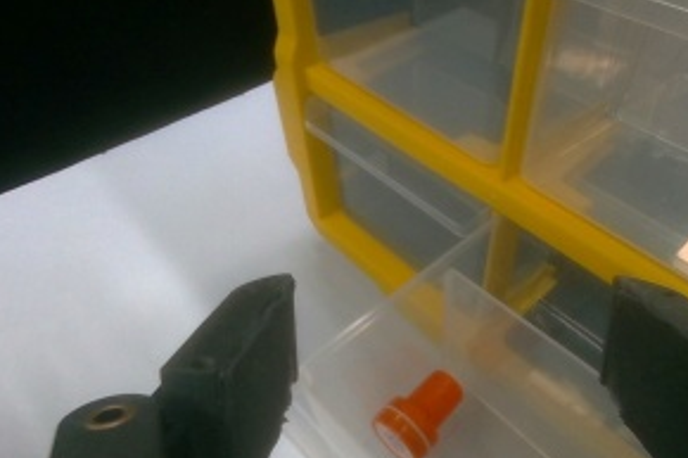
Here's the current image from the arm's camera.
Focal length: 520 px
depth of the orange cap
Give it in cm. No need to be exact. Spell it out. Twenty-one centimetres.
The orange cap — how long is it in cm? No need to be exact. Spell it out. Four centimetres.
Check whether the width of the orange cap is under 4 centimetres. Yes.
